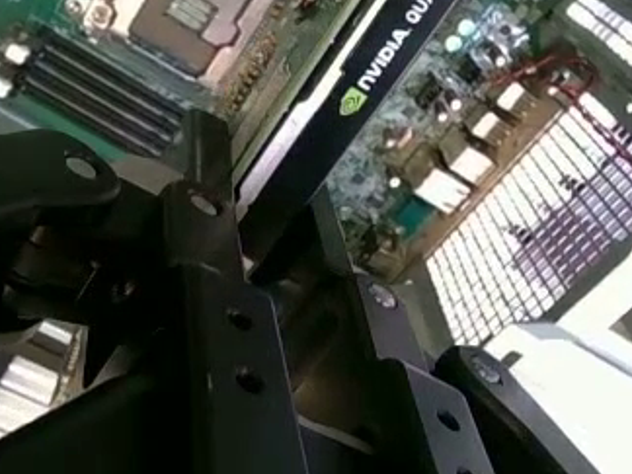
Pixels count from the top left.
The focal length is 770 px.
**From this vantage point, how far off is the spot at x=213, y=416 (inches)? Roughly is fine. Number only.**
3

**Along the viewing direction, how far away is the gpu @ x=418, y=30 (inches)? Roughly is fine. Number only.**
5

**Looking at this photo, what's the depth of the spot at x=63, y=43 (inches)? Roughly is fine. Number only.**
14

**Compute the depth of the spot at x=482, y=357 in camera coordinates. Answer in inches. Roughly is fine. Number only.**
5

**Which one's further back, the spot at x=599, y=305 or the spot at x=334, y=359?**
spot at x=599, y=305

